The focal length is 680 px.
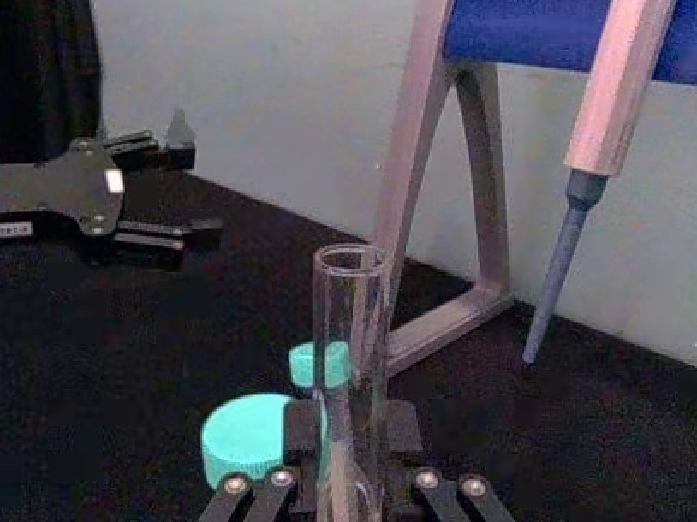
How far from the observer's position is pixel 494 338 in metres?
0.497

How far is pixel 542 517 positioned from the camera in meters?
0.342

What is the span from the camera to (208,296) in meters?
0.545

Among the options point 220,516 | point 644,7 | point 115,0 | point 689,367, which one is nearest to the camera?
point 220,516

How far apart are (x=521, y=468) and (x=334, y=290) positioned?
27.8 centimetres

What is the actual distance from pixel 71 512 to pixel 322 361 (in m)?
0.249

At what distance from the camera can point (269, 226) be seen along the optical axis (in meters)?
0.690

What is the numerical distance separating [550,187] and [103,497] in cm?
36.1

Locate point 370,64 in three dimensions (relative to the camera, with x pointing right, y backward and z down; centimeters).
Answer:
(2.0, -59.3, -17.6)

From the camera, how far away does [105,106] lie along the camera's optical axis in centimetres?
97.3

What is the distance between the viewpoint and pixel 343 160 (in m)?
0.657

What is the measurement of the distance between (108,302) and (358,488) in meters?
0.432

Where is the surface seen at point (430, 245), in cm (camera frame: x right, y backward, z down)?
(7.3, -60.9, -1.5)

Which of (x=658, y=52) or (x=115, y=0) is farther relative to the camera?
(x=115, y=0)

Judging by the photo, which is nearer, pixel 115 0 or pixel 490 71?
pixel 490 71

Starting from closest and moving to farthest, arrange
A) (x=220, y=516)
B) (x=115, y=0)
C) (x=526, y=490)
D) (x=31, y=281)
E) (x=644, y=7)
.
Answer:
(x=220, y=516)
(x=644, y=7)
(x=526, y=490)
(x=31, y=281)
(x=115, y=0)

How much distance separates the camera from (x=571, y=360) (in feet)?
1.538

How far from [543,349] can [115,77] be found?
2.358 ft

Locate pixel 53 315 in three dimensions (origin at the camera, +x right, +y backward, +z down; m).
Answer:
(-0.226, -0.510, 0.042)

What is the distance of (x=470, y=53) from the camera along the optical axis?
0.375m

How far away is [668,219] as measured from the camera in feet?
1.481

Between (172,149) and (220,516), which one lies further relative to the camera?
(172,149)

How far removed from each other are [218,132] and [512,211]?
0.401 m
